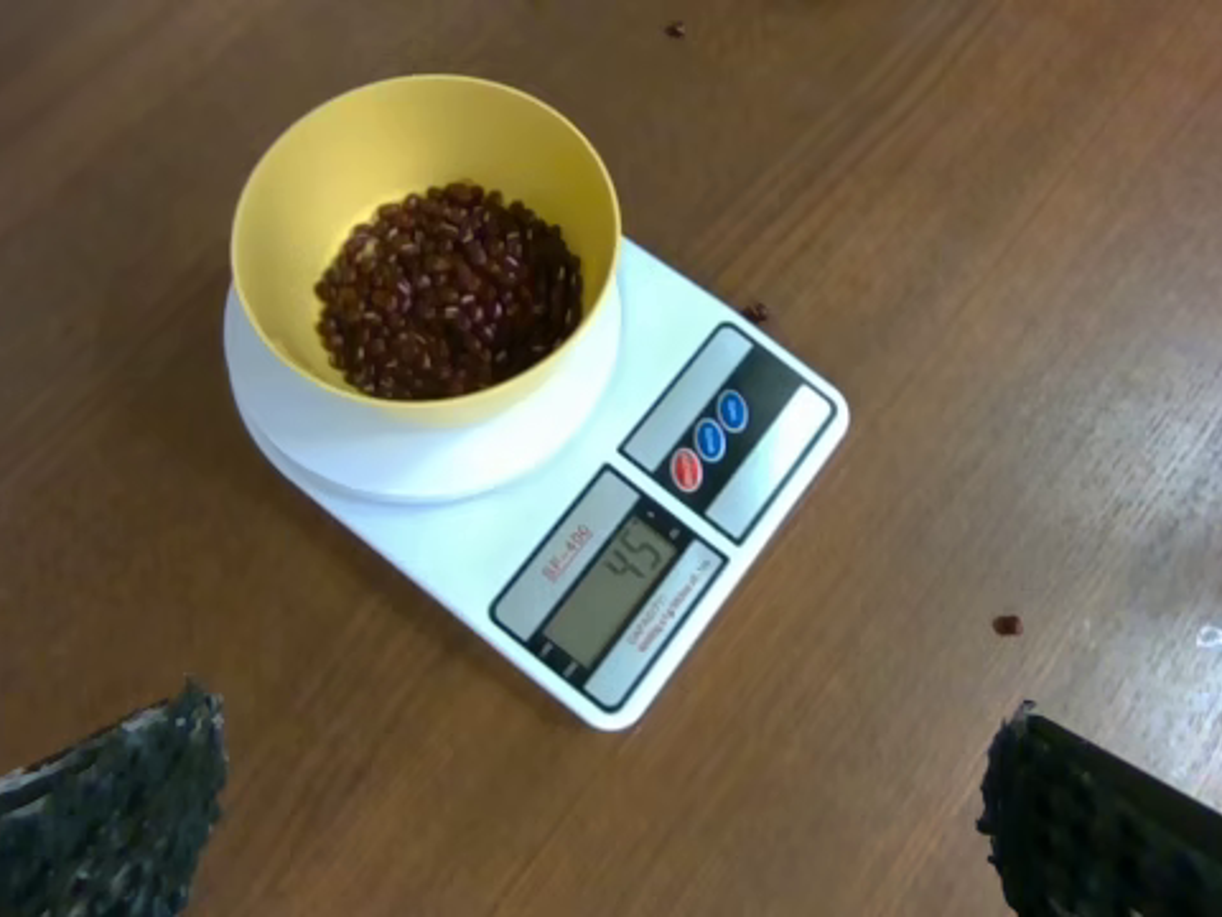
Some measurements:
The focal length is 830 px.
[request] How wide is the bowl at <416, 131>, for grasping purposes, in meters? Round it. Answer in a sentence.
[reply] The bowl at <416, 131> is approximately 0.12 meters in width.
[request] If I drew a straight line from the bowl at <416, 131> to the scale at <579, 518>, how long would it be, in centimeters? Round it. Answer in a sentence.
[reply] The vector from the bowl at <416, 131> to the scale at <579, 518> has a length of 15 centimeters.
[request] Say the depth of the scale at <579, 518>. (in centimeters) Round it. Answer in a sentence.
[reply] The distance from the camera to the scale at <579, 518> is 29 centimeters.
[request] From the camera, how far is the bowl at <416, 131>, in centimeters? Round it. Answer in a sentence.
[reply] The z-distance from the camera to the bowl at <416, 131> is 29 centimeters.
